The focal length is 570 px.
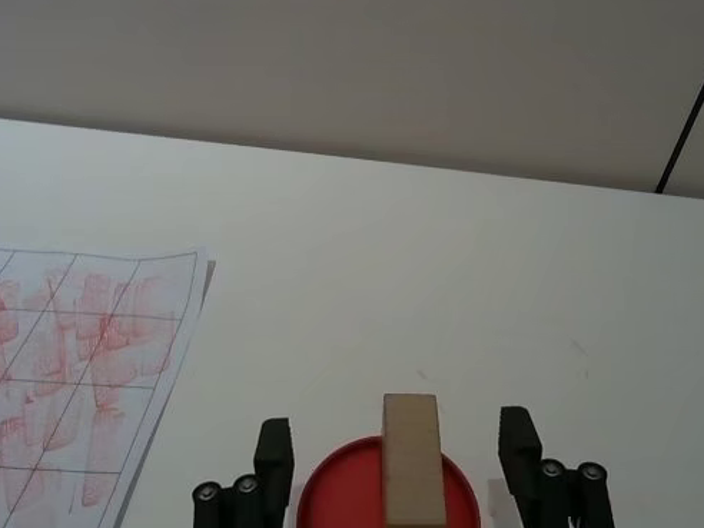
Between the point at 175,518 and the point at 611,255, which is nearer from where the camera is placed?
the point at 175,518

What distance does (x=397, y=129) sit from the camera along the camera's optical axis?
34.8 centimetres

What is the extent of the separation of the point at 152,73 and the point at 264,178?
0.320 feet

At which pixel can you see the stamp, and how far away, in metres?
(409, 467), 0.153 metres

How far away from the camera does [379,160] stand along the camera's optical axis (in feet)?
1.189

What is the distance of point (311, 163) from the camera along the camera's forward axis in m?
0.341

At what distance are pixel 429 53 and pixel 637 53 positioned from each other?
11.0 cm

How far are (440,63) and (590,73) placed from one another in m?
0.083

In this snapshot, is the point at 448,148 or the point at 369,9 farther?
the point at 448,148

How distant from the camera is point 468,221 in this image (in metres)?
0.308

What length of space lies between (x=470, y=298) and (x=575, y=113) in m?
0.136

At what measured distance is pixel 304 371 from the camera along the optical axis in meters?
0.242

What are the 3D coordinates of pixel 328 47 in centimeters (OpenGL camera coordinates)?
(-1.3, 12.1, -32.3)

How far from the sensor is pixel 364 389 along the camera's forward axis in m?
0.237

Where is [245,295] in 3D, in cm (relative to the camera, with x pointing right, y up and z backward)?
(-5.0, -1.5, -27.1)

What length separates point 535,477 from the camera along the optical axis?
14.5 centimetres

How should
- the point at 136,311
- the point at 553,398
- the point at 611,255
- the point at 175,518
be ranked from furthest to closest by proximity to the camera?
the point at 611,255
the point at 136,311
the point at 553,398
the point at 175,518

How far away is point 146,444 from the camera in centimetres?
21.8
